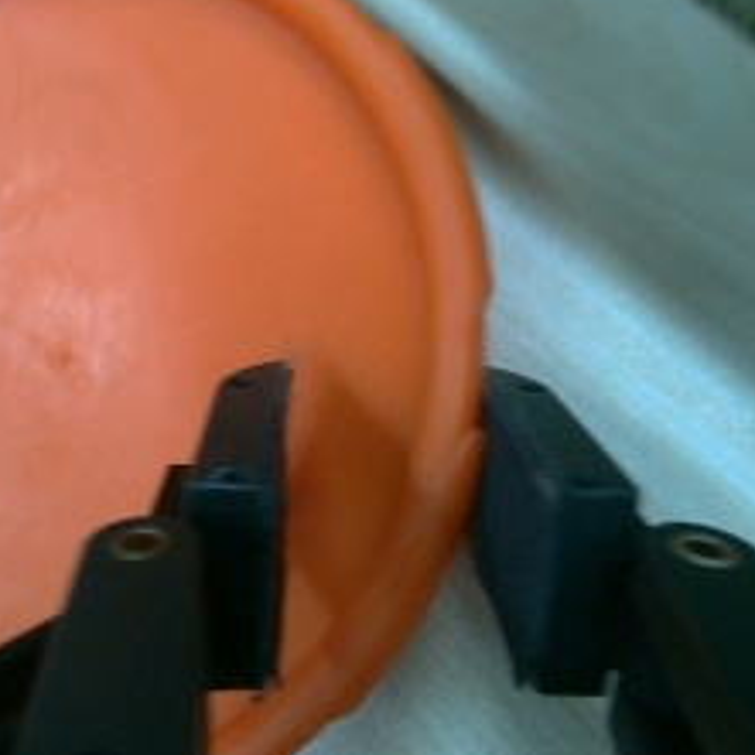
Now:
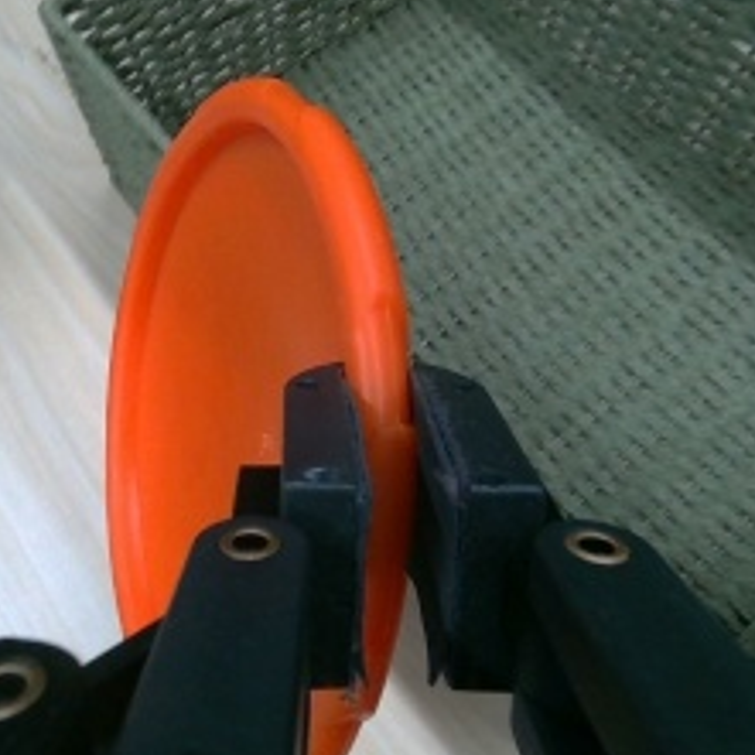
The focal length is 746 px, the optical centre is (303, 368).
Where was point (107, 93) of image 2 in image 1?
out of view
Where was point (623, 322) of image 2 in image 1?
out of view
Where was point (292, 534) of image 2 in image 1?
on the gripper
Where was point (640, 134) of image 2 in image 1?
out of view
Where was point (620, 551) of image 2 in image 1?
on the gripper
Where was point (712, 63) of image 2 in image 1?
out of view
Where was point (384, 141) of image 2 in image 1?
out of view
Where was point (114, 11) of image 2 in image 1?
out of view
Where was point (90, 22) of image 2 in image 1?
out of view
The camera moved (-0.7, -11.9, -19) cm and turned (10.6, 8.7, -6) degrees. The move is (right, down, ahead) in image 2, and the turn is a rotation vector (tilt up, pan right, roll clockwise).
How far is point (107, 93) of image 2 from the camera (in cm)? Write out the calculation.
Same point in image 1: out of view, so can't triangulate
Depth by eye ≈ 30.7 cm
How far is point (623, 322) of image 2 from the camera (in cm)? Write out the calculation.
Same point in image 1: out of view, so can't triangulate
Depth by eye ≈ 36.7 cm
